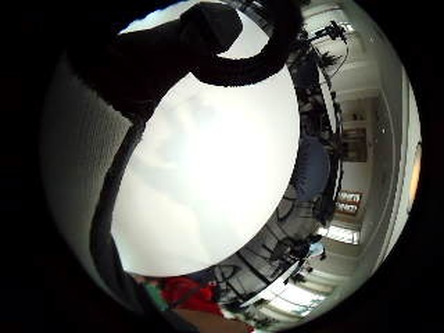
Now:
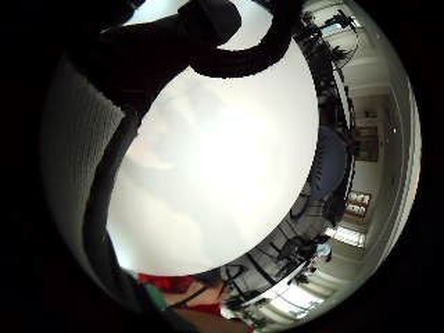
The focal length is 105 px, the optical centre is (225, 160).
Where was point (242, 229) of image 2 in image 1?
[235, 226]
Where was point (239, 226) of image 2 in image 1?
[233, 224]
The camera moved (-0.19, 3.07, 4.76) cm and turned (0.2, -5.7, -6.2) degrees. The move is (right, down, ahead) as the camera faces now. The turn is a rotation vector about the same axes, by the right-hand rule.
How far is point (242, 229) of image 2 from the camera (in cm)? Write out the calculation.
Match in image 1: (235, 226)
Lens distortion: too large to triangulate
Depth by eye ≈ 18.0 cm
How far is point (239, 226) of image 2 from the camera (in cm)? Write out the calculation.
Match in image 1: (233, 224)
Lens distortion: too large to triangulate
Depth by eye ≈ 17.7 cm
